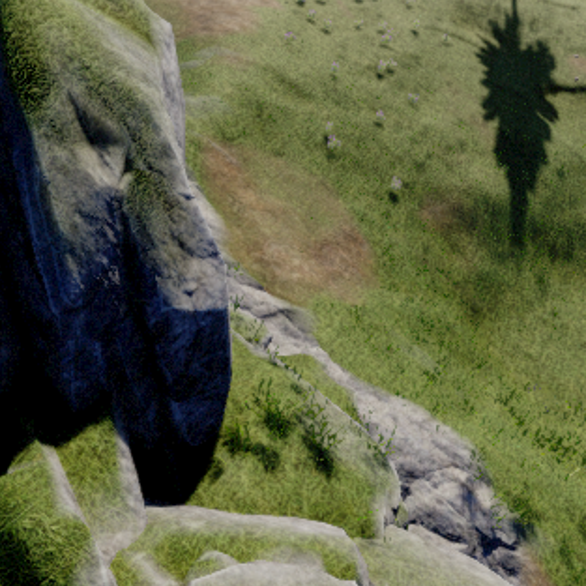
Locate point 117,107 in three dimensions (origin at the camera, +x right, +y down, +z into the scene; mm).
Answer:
(-2642, -2787, 8491)

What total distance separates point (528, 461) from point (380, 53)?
23557 millimetres

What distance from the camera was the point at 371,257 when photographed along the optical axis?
23.9m

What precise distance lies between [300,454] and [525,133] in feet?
86.4

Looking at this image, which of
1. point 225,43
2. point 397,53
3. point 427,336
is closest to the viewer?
point 427,336

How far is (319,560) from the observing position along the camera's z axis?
28.0 ft

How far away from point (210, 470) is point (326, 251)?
41.5 ft

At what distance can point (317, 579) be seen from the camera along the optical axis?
7.83 metres

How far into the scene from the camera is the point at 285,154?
970 inches

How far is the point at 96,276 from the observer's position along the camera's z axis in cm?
827

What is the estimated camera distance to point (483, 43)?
3712cm

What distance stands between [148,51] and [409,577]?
9.44 meters

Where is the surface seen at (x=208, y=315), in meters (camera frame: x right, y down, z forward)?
(-1.36, 0.28, 9.66)

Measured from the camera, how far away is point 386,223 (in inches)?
989

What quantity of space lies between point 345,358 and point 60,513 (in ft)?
38.2

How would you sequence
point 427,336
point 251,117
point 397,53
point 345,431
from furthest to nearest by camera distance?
point 397,53, point 251,117, point 427,336, point 345,431

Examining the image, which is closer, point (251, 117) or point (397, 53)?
point (251, 117)

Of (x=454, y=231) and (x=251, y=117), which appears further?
(x=454, y=231)

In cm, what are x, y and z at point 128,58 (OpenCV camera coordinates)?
(-269, -382, 913)

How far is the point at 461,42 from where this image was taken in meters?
36.4

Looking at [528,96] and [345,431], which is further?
[528,96]

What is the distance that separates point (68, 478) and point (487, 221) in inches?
936

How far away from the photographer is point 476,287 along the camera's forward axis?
86.4 feet
